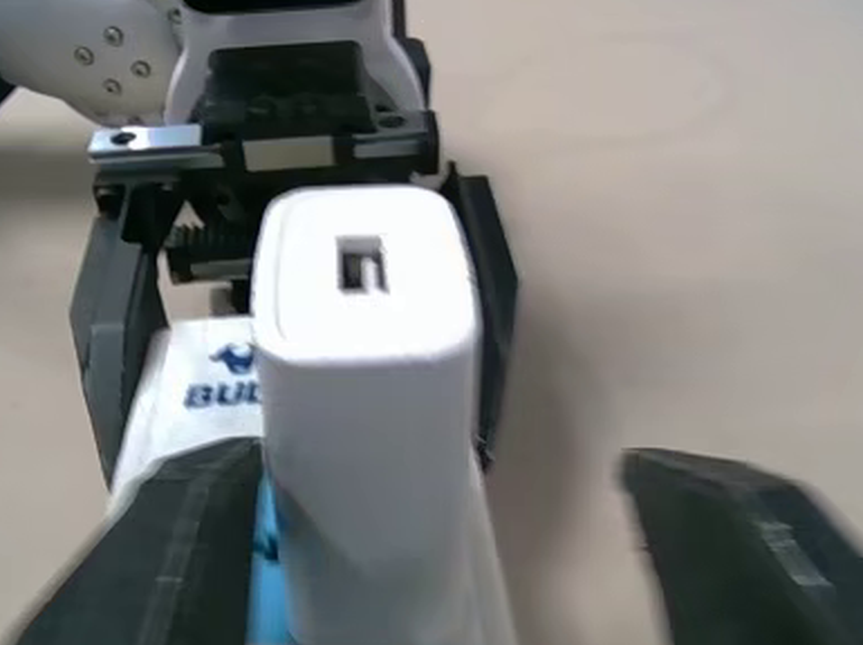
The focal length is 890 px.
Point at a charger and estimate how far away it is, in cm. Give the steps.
Pixel: (355, 379)
Endpoints: (263, 431), (475, 412)
Size in pixels = √((475 - 263)² + (431 - 412)²) = 213 px
Actual size ≈ 2.4 cm
Distance = focal length × actual size / size in pixels = 890 × 2.4 / 213 = 10.0 cm
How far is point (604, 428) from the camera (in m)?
0.197
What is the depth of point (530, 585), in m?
0.163
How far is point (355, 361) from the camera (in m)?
0.095
